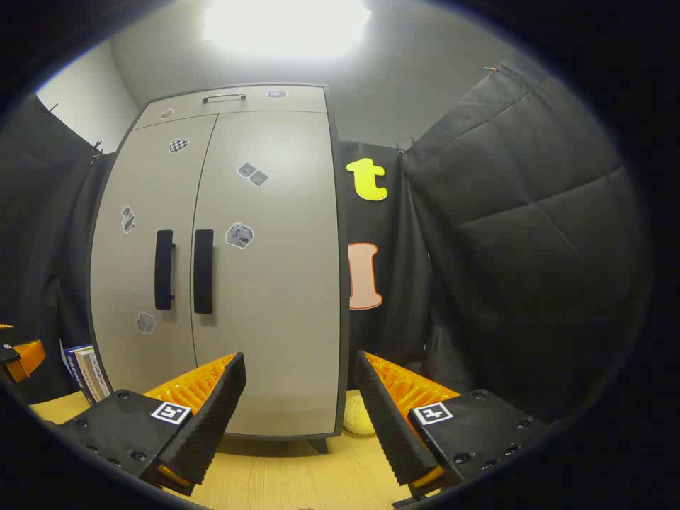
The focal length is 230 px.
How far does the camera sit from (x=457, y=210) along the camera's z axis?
2.516ft

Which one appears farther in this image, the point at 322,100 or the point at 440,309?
the point at 440,309

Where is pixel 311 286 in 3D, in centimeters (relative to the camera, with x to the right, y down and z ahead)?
(-4.3, 5.5, 34.5)

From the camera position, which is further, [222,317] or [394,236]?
[394,236]

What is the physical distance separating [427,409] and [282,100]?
0.60 m

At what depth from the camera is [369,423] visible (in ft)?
1.36

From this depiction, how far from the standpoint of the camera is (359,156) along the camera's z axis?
111.2 cm

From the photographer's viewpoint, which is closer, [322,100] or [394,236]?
[322,100]

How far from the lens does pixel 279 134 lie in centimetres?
37.8

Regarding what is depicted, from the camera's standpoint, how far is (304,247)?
353 millimetres

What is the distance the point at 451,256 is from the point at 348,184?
59.3 cm

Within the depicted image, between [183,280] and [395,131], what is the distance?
1477 millimetres

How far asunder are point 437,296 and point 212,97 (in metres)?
1.12

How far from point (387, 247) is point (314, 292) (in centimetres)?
73.0

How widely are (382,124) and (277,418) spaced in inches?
64.55

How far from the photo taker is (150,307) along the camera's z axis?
0.896 feet

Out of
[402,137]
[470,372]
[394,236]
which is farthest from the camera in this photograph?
[402,137]

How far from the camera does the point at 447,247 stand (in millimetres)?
864

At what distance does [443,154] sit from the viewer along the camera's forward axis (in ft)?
2.67

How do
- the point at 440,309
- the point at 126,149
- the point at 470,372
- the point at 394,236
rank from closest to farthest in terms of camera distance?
1. the point at 126,149
2. the point at 470,372
3. the point at 440,309
4. the point at 394,236

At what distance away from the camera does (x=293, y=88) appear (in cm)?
41.7

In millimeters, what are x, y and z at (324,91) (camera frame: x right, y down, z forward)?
(-17, -472, 440)

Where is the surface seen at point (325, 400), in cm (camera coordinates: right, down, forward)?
(-1.3, 28.4, 31.9)
